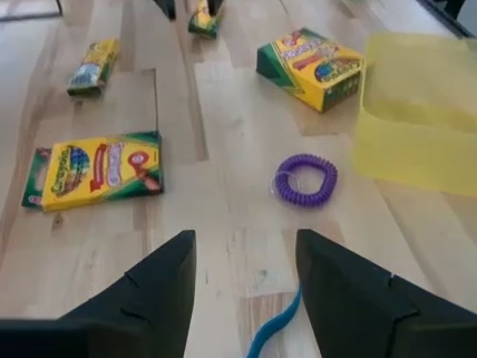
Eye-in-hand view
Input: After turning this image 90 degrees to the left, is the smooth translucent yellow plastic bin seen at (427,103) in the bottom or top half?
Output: top
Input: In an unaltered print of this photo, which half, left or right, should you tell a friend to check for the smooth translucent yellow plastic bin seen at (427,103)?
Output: right
